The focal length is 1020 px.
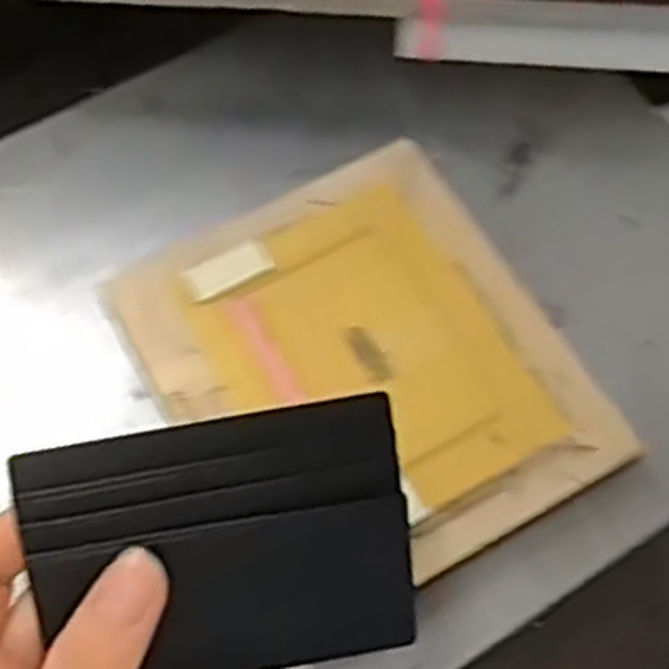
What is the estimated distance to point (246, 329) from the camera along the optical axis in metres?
0.420

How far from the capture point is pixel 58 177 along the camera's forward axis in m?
0.484

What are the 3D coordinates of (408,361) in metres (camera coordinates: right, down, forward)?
(0.030, 0.011, 0.417)

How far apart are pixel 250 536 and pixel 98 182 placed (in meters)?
0.256

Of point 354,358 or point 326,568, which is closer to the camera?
point 326,568

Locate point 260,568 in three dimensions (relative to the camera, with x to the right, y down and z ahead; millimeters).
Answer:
(-21, 66, 284)

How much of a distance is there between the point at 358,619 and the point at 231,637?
1.41 inches

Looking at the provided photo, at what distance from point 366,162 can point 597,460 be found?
16.8cm

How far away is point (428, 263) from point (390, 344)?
41 mm

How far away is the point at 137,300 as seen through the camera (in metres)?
0.430

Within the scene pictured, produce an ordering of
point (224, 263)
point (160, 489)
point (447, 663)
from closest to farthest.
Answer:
point (160, 489)
point (447, 663)
point (224, 263)

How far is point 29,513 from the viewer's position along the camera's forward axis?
25.8 cm

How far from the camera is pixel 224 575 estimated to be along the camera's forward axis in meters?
0.283

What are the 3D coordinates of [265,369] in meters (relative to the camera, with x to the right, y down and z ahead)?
(-0.028, 0.014, 0.413)

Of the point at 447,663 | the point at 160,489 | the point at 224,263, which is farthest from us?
the point at 224,263

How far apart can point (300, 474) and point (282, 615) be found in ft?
0.143

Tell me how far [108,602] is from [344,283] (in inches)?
8.07

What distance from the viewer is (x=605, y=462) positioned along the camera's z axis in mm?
407

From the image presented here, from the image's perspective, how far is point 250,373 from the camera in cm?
41.2

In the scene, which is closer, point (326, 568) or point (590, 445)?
point (326, 568)

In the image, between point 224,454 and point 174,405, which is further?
point 174,405

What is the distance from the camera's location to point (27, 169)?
484mm

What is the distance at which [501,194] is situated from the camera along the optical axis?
48.7 centimetres
